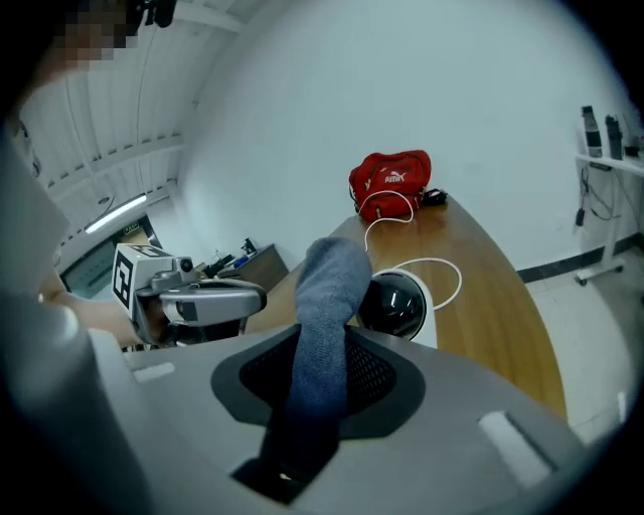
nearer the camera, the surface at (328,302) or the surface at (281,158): The surface at (328,302)
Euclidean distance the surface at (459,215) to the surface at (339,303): 0.494 meters
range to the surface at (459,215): 0.354 meters
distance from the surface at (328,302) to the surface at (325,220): 1.079 meters
